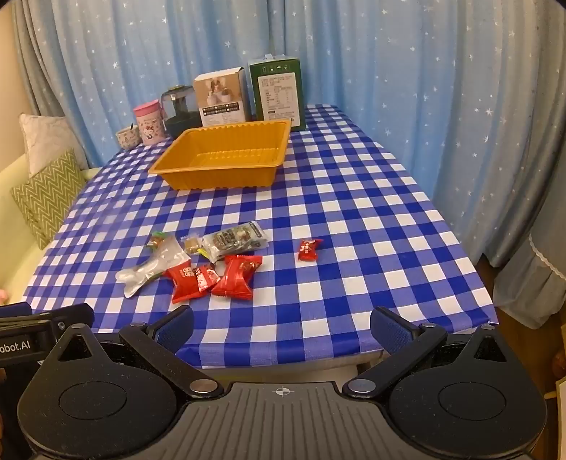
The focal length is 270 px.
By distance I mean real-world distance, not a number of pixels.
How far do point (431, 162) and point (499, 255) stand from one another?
0.646 m

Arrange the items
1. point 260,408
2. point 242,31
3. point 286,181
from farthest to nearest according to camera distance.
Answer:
point 242,31 → point 286,181 → point 260,408

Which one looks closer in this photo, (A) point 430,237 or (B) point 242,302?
(B) point 242,302

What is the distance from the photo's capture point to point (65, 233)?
0.481 metres

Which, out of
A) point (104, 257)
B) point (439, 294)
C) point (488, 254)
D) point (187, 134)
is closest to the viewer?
point (439, 294)

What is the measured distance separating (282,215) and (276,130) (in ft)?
0.859

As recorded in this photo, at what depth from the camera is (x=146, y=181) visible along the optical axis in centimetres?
59.4

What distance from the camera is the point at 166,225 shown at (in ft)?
1.491

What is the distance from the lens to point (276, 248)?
15.10 inches

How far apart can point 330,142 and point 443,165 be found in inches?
28.07

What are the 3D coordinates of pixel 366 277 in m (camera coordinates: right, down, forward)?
(0.106, 0.059, 0.327)

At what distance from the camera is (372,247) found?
36.4 centimetres

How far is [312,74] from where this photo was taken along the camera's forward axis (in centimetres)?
84.4

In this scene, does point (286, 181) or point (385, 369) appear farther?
point (286, 181)

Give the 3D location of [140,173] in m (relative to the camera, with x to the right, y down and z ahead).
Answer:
(-0.374, -0.153, 0.632)

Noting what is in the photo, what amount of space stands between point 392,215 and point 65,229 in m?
0.705

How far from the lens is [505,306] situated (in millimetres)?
963

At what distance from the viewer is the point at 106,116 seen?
3.705ft

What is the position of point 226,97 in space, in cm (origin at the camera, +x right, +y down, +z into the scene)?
(-15.9, -38.1, 69.6)

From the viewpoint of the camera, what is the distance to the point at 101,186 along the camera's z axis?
2.035 feet

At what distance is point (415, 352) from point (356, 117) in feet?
3.407

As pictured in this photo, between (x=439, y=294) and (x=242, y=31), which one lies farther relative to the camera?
(x=242, y=31)

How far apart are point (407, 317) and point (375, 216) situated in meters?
0.184
